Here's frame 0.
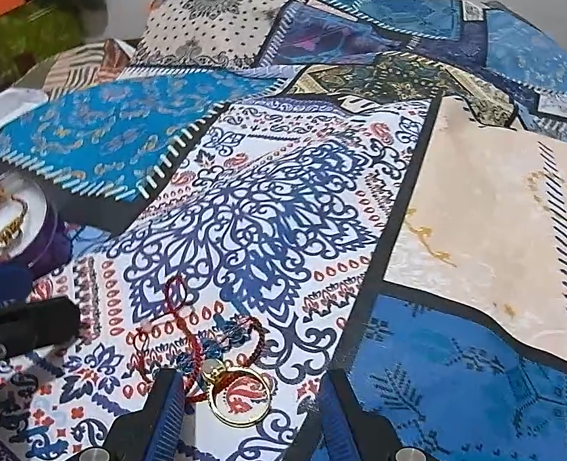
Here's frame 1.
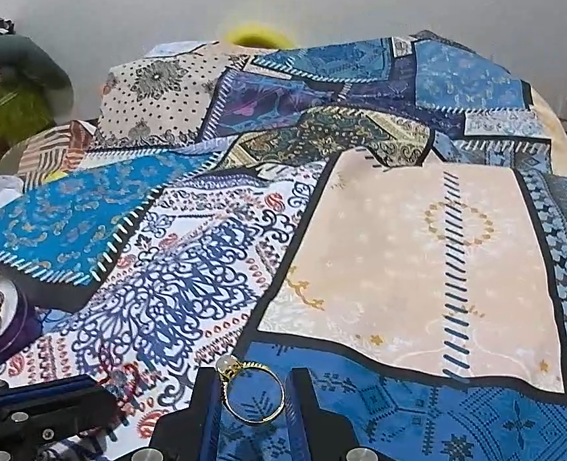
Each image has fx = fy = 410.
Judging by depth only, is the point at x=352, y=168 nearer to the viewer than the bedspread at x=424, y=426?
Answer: no
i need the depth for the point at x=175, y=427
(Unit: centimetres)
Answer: Along the camera's viewing axis, the point at x=175, y=427 is 8.5 centimeters out.
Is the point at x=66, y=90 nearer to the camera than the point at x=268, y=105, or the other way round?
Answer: From the camera's viewpoint, the closer of the point at x=268, y=105 and the point at x=66, y=90 is the point at x=268, y=105.
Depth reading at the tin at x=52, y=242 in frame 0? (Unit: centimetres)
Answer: The tin at x=52, y=242 in frame 0 sits 20.5 centimeters from the camera.
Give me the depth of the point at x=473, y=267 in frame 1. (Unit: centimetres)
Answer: Relative to the camera, the point at x=473, y=267 in frame 1 sits at a depth of 24.0 centimeters.
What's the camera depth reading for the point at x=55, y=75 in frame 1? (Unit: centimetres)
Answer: The depth of the point at x=55, y=75 in frame 1 is 148.5 centimeters.
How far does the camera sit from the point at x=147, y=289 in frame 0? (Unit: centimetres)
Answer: The point at x=147, y=289 in frame 0 lies at roughly 15.7 centimeters from the camera.
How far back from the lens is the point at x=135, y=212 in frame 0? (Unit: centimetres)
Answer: By my estimate, the point at x=135, y=212 in frame 0 is 25.2 centimeters from the camera.
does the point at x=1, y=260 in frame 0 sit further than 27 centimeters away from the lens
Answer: no
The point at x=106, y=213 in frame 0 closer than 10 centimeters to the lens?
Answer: no
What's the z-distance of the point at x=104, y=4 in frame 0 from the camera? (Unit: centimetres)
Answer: The point at x=104, y=4 in frame 0 appears at a camera distance of 145.9 centimeters.
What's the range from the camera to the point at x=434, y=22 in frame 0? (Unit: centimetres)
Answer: The point at x=434, y=22 in frame 0 lies at roughly 63.9 centimeters from the camera.
